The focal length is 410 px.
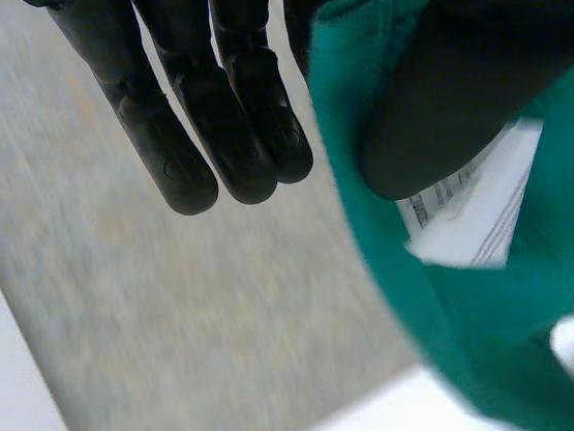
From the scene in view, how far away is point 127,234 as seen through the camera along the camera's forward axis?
2.029 feet

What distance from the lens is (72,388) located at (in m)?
0.600

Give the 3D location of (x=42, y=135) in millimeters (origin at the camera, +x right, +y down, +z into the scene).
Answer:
(-371, -122, 621)

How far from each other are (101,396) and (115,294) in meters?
0.147

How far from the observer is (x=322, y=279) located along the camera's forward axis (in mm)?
627

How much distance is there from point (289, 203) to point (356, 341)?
235 mm

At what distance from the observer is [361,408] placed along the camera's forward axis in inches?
23.31

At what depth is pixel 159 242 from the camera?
62.0 centimetres

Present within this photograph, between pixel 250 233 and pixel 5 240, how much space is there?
14.27 inches

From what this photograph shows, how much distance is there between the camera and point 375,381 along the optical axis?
618 mm

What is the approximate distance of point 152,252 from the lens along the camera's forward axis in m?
0.618

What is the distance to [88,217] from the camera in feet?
2.026

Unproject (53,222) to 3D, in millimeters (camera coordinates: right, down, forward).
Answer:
(-350, 10, 614)

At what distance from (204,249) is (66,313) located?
0.725 feet

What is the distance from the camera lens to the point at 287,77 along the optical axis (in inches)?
25.61

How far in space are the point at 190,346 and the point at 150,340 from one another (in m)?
0.060

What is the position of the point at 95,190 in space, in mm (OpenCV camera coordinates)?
(-290, -39, 620)

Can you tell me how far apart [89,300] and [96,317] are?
2.7 centimetres
